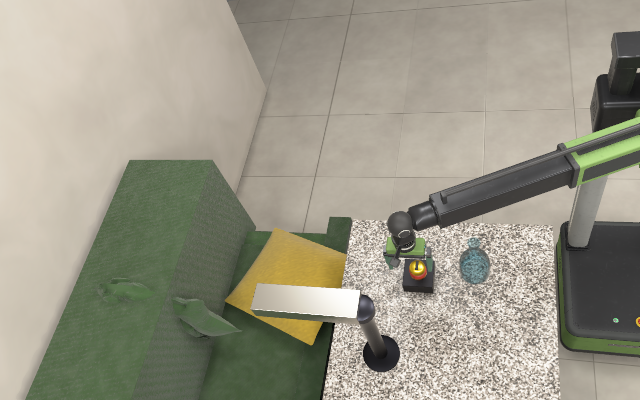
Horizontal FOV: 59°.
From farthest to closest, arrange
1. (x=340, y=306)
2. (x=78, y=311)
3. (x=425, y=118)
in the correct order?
(x=425, y=118), (x=78, y=311), (x=340, y=306)

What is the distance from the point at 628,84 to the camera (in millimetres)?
1695

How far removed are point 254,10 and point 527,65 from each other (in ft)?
7.26

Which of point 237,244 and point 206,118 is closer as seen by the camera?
point 237,244

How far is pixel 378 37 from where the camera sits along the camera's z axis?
13.209 ft

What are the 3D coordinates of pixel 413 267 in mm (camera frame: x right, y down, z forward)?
(306, 221, 1834)

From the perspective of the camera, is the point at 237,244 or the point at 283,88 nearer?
the point at 237,244

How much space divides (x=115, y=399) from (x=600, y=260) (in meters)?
2.05

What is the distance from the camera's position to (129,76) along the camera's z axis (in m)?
2.49

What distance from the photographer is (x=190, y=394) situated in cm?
216.9

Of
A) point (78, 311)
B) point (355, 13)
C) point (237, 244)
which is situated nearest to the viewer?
point (78, 311)

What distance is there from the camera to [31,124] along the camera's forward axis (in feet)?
6.46

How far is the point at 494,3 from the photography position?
3.93m

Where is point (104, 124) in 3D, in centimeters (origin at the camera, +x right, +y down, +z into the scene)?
(-89.9, -31.5, 233.9)

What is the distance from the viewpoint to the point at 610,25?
140.45 inches

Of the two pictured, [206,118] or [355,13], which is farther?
[355,13]

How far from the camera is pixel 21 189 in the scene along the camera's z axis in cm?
193.3

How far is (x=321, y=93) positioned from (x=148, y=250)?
2069 mm

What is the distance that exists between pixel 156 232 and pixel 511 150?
207.8 centimetres

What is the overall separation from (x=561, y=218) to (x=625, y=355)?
76.8cm

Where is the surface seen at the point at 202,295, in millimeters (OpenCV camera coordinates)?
(-470, 382, 2245)

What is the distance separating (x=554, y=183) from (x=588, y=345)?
1.24 metres

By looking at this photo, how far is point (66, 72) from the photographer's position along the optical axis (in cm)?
212.6
